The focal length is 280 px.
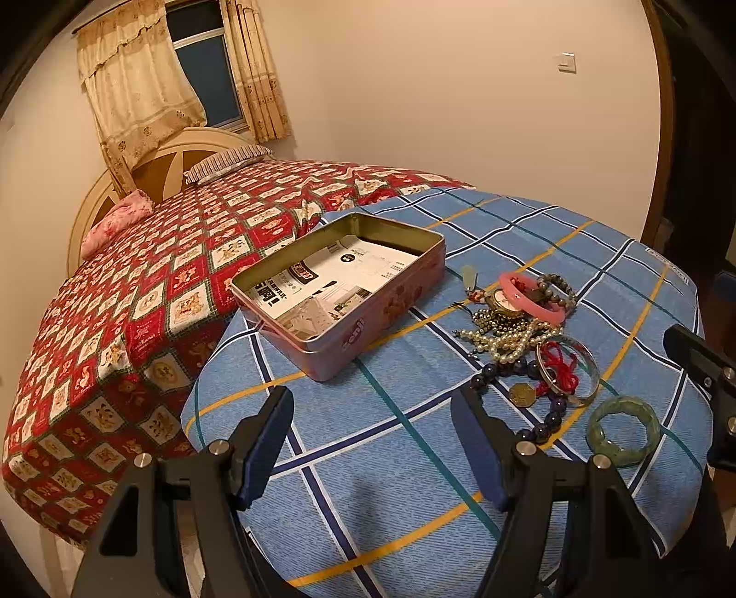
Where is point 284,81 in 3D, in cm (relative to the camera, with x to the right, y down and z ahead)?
(-70.5, -193.9, 164.0)

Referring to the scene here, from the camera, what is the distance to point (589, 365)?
0.191 metres

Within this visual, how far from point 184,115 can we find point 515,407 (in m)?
2.406

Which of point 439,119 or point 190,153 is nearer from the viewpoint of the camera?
point 439,119

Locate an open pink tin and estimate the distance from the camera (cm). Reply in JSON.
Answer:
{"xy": [341, 290], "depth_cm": 31.2}

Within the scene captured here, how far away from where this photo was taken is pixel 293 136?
1.986 meters

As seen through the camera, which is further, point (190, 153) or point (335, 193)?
point (190, 153)

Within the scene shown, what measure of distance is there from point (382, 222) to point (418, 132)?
60.74 inches

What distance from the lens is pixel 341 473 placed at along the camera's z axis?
0.534 feet

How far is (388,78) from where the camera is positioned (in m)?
1.334

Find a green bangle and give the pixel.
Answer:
[623,430]

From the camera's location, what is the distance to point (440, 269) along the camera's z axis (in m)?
0.301

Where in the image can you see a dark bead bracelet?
[529,396]

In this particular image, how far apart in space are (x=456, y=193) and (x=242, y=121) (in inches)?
83.14

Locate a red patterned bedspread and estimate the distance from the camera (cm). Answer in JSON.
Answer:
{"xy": [138, 285], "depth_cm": 47.9}

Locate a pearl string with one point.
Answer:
(506, 341)

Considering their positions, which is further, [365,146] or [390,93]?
[365,146]

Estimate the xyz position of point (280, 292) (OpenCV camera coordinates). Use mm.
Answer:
(-104, -28, 313)

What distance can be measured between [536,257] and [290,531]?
0.379 m

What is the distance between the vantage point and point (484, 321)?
0.240 m

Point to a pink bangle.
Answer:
[534,299]

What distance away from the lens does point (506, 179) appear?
1.215 meters

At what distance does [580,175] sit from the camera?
873mm
